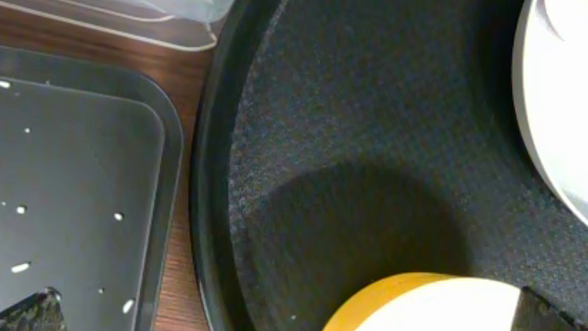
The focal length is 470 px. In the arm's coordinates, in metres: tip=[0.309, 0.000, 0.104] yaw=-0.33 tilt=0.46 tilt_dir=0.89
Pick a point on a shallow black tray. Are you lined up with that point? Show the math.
Shallow black tray: pixel (86, 169)
Going straight down, the gripper lands at: (247, 219)
Gap right in the image ≈ -0.068 m
Gap up in the image ≈ 0.023 m
Image right, in the arm's axes = (cos(yaw), sin(yaw)) = (cos(-0.33), sin(-0.33)) = (0.946, -0.324)
Image up, in the arm's axes = (-sin(yaw), cos(yaw)) = (0.324, 0.946)
Move = gap right × image right + gap up × image up = -0.068 × (0.946, -0.324) + 0.023 × (0.324, 0.946) = (-0.057, 0.044) m
New position = tip + move = (0.309, 0.000) + (-0.057, 0.044) = (0.252, 0.044) m
Length of the move = √((-0.057)² + 0.044²) = 0.072 m
Lined up (within 0.02 m)? 0.072 ≥ 0.02, so no
